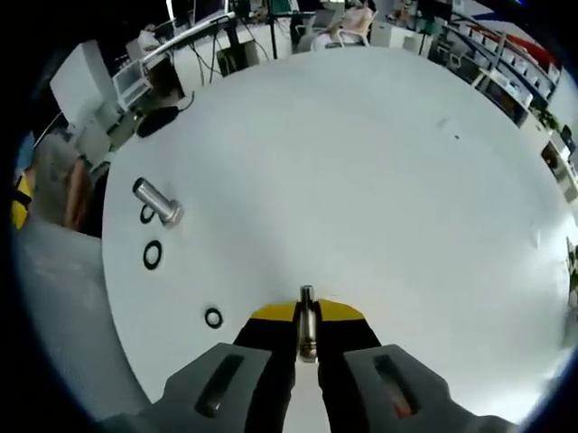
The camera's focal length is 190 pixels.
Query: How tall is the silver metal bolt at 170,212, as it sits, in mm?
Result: 67 mm
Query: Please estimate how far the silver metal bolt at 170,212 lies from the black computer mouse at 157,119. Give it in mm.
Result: 275 mm
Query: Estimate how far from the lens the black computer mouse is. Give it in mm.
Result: 275 mm
